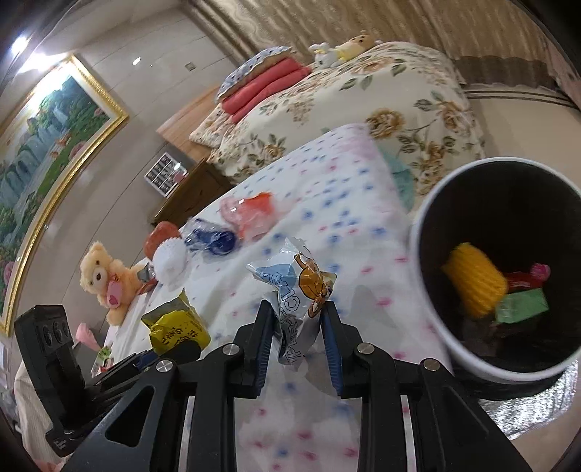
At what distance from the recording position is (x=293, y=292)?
108 mm

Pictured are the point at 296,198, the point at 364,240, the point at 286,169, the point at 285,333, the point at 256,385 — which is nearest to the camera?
the point at 256,385

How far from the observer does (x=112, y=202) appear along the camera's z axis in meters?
1.184

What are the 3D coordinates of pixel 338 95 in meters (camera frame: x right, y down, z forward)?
(0.159, -0.570, 0.676)

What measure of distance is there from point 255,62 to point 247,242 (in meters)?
1.305

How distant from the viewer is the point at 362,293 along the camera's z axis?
143 mm

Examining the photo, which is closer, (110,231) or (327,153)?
(327,153)

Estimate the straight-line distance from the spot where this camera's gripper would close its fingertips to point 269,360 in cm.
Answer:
5.6

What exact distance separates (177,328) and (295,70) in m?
1.416

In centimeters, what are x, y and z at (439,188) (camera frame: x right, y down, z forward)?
(13.4, -5.6, 17.1)

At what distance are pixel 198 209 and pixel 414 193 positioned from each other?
1.228 m

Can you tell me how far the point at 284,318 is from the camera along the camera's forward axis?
0.347 ft

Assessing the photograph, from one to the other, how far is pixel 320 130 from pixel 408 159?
1.212 feet

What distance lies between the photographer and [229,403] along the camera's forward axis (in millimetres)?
56

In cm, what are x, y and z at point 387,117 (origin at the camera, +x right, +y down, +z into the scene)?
(31.4, -45.0, 62.0)

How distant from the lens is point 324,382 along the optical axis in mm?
119

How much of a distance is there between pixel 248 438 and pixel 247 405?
28 mm

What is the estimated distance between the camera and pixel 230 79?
3.479 ft

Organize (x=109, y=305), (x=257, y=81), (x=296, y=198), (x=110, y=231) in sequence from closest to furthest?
(x=296, y=198) → (x=109, y=305) → (x=257, y=81) → (x=110, y=231)

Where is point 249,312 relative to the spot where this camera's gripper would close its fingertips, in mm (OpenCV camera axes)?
(-43, 22, 68)

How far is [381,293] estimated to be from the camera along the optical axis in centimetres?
13.5

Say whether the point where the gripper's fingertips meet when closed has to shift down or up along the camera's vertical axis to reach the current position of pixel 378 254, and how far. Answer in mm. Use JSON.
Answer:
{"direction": "up", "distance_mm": 33}

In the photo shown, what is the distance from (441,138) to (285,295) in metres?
0.751

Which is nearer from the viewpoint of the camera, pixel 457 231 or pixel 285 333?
pixel 285 333

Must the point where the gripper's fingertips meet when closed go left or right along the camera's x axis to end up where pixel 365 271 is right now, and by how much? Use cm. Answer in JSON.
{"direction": "right", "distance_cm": 4.8}

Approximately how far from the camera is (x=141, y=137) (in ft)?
4.129

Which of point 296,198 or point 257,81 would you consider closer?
point 296,198
